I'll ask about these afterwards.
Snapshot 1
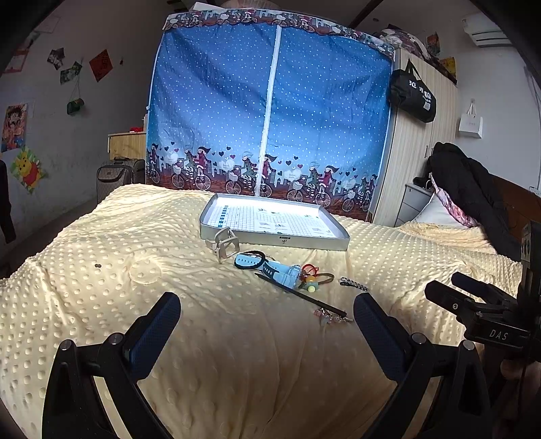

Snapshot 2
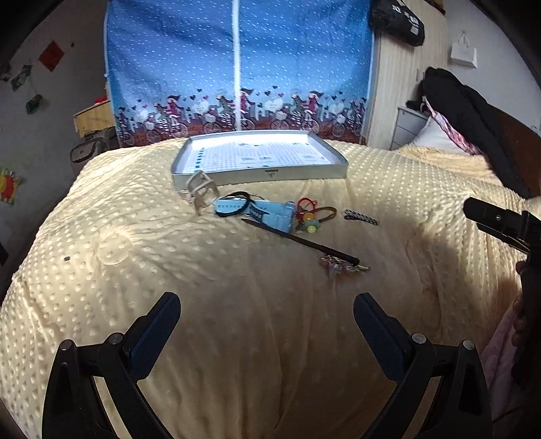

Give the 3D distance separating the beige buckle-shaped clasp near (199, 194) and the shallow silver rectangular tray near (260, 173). 4.8 in
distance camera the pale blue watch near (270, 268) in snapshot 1 13.7 in
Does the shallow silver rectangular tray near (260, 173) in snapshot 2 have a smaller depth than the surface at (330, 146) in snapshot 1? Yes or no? yes
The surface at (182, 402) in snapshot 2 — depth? 3.4 in
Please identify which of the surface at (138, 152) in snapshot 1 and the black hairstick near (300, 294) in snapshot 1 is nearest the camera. the black hairstick near (300, 294) in snapshot 1
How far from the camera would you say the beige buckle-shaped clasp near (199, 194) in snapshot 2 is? 11.9 in
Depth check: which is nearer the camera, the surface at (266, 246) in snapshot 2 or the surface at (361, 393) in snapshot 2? the surface at (361, 393) in snapshot 2
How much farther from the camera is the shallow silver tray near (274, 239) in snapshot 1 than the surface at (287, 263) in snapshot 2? 9.1 in
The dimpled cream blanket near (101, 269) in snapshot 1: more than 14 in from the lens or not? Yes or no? no
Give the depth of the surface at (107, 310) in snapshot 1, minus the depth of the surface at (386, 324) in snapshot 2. 4.5 in
